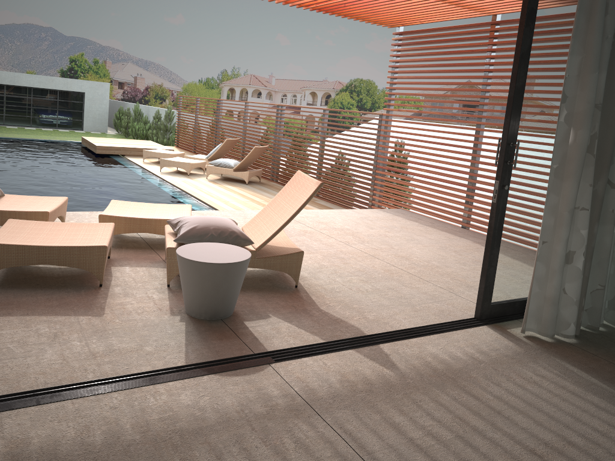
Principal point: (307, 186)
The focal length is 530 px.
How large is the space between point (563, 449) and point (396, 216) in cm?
532

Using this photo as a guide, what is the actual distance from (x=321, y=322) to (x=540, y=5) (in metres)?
2.54

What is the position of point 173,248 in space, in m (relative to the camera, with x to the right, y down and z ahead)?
(-0.95, 0.44, 3.75)

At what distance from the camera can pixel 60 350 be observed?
272cm

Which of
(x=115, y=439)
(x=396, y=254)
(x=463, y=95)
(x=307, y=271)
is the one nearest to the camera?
(x=115, y=439)

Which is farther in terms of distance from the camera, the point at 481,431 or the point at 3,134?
the point at 3,134

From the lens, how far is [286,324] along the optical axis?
11.0ft

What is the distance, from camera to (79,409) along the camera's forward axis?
2213mm

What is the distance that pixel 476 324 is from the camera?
11.9 feet

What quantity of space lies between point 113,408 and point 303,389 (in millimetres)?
857

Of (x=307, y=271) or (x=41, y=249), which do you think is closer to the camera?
(x=41, y=249)

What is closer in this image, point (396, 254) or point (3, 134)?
point (396, 254)

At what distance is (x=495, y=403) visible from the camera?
2.61 metres

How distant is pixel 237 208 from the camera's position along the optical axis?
334 inches

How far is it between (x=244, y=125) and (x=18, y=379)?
1122cm

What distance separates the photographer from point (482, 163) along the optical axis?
22.7 feet

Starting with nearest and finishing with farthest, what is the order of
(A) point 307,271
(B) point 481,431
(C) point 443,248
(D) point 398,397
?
(B) point 481,431 → (D) point 398,397 → (A) point 307,271 → (C) point 443,248

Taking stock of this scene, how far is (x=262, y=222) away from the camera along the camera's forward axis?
4353 millimetres

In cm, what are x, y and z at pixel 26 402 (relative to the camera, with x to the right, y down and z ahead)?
(-117, 90, 221)

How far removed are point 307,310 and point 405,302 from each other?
32.6 inches

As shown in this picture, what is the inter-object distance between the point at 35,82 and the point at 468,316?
29.1m

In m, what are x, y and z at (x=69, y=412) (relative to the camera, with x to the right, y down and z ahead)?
(-0.98, 0.93, 2.18)

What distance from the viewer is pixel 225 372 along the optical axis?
8.66 feet
